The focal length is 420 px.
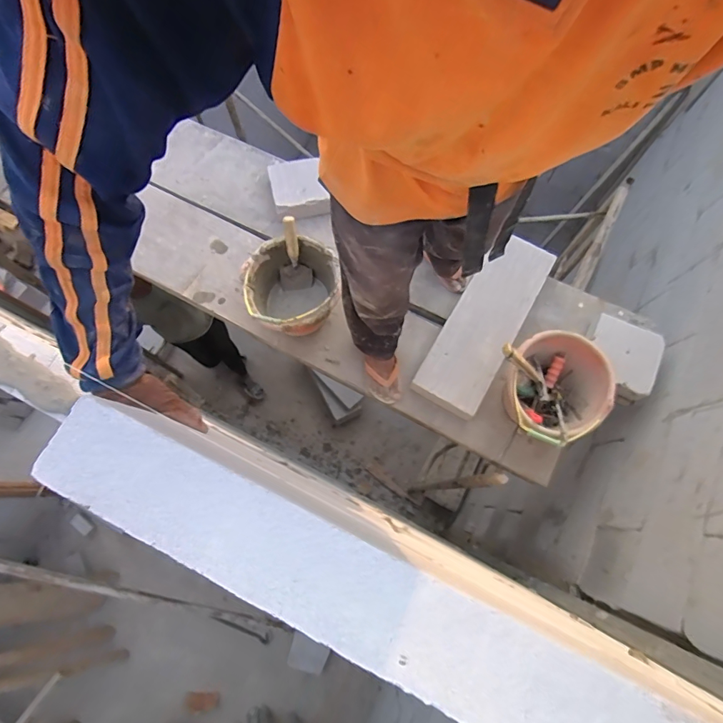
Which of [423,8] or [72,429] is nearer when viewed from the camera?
[423,8]

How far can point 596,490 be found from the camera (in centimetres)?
141.7

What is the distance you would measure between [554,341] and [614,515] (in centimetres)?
54.8

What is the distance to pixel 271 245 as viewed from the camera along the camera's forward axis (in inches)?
50.76

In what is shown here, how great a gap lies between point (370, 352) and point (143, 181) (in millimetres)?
938

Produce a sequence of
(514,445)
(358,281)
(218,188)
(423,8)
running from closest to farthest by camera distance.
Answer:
(423,8) < (358,281) < (514,445) < (218,188)

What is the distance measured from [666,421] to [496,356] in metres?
0.52

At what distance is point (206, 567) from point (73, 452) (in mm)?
140

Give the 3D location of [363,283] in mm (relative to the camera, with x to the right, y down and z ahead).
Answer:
(3, -152, 816)

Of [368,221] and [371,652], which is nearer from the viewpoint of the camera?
[371,652]

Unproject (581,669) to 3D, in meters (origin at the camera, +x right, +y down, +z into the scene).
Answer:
(0.153, 0.215, 0.294)

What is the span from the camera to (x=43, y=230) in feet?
1.18

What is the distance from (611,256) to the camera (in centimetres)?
234.8

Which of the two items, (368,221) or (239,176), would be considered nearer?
(368,221)

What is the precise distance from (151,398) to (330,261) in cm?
86.1

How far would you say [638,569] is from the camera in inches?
41.66

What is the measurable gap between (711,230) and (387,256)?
1470 mm

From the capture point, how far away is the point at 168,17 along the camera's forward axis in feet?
0.73

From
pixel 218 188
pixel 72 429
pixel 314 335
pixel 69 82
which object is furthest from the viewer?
pixel 218 188

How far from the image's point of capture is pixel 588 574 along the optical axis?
50.10 inches

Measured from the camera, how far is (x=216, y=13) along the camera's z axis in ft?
0.75

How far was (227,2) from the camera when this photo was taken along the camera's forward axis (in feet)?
0.72

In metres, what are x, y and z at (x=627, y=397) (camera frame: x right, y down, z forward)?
(0.879, 0.119, 1.392)
